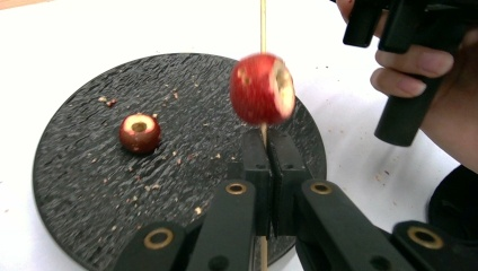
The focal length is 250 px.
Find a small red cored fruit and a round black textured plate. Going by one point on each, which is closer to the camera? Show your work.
Small red cored fruit: at (260, 87), depth ≈ 8.4 cm
Round black textured plate: at (108, 190), depth ≈ 16.2 cm
Comparison: 8.4 < 16.2
Closer to the camera: small red cored fruit
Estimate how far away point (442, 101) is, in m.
0.15
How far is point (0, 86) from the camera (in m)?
0.22
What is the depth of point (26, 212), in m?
0.16
